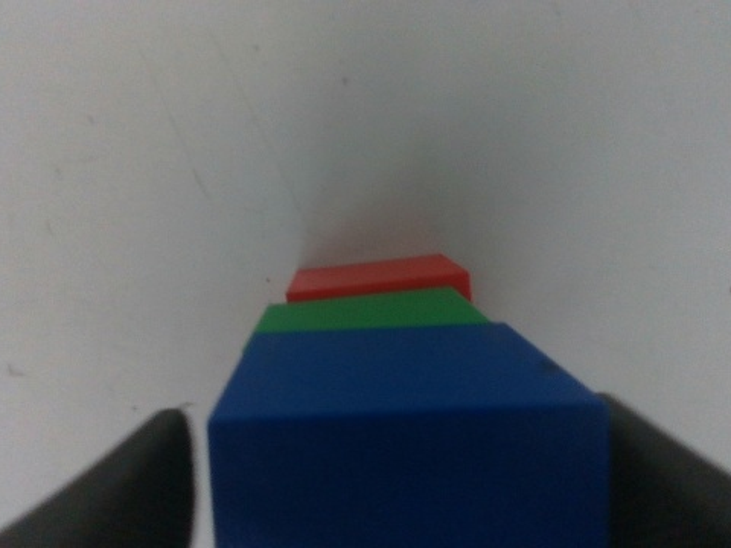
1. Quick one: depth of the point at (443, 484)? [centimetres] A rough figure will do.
I'd say 10 centimetres.
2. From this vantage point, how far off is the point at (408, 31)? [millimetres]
That's 225 millimetres.
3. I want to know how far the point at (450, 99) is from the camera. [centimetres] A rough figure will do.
It's about 23 centimetres away.
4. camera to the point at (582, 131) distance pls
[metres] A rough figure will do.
Looks like 0.23 metres.
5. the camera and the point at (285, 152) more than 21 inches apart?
No
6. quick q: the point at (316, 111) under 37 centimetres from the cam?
Yes
